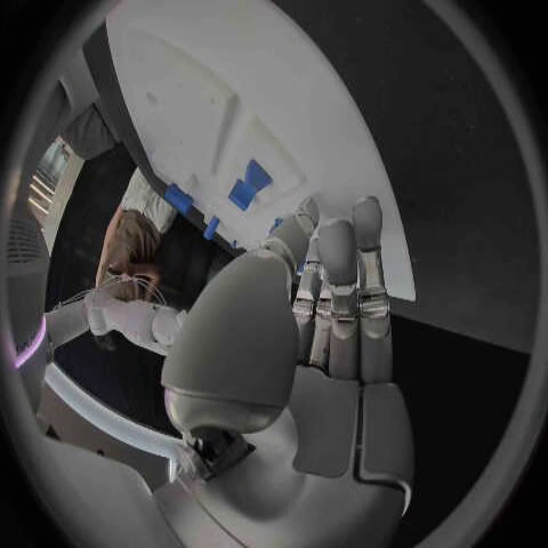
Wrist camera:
So which is further, the surface at (251, 135) or the surface at (292, 194)? -> The surface at (292, 194).
Does the surface at (322, 119) appear deeper in the image than the surface at (394, 225)? True or false? -> False.
What's the range from the camera to the surface at (323, 121)? -> 6.6 centimeters.
farther from camera: the surface at (306, 127) than the surface at (268, 212)? True or false? -> False.
Please estimate how far the surface at (268, 212) lies from the surface at (394, 225). -> 13.1 centimeters.
